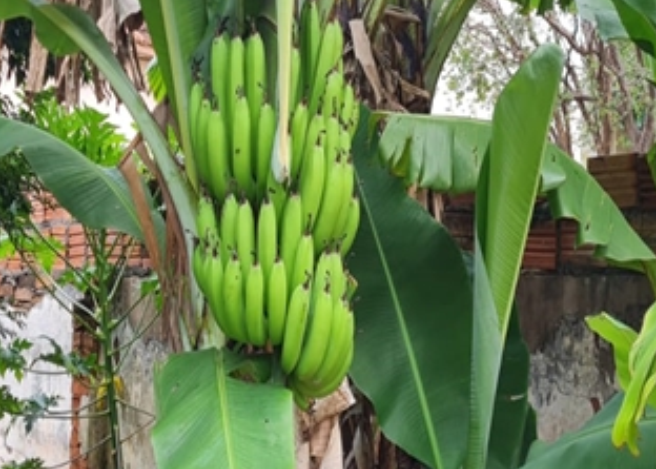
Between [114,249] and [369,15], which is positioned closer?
[369,15]

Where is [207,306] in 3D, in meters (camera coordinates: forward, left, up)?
(1.97, 0.23, -0.14)

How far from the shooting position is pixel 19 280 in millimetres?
5320

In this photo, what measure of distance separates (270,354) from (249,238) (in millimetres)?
247

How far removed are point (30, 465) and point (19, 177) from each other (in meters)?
1.42

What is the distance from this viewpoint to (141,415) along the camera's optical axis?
4.62 m

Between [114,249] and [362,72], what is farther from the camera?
[114,249]

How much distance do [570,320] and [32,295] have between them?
3.16 m

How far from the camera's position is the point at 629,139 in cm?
575

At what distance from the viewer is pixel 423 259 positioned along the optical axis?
2.24 meters

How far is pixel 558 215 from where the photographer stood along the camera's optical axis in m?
2.16

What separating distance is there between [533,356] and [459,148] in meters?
1.02

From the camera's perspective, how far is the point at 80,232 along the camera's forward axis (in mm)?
4799

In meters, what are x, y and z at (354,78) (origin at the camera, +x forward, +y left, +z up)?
(2.48, -0.06, 0.38)

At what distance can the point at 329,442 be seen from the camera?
1983mm

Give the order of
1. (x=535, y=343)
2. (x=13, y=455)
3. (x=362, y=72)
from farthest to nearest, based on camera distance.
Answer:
(x=13, y=455), (x=535, y=343), (x=362, y=72)

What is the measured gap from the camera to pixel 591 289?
2.88 m

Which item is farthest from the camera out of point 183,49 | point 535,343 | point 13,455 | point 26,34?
point 13,455

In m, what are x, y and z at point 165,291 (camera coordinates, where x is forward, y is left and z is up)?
(2.14, 0.34, -0.12)

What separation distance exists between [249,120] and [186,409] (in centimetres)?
51

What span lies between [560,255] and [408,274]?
899 millimetres

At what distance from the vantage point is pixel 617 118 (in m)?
6.46

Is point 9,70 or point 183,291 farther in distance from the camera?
point 9,70
